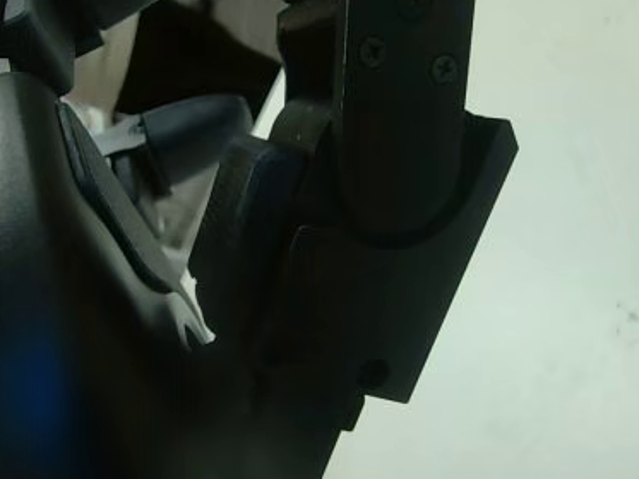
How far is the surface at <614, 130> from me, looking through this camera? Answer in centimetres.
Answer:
24.0 centimetres
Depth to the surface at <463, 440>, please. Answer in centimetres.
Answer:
25.4 centimetres
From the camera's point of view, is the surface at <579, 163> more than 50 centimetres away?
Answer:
no
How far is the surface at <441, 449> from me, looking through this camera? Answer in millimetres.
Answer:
262 millimetres
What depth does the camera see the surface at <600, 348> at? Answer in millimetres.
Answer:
220 millimetres
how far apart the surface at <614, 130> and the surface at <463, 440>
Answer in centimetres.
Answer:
15.0 centimetres
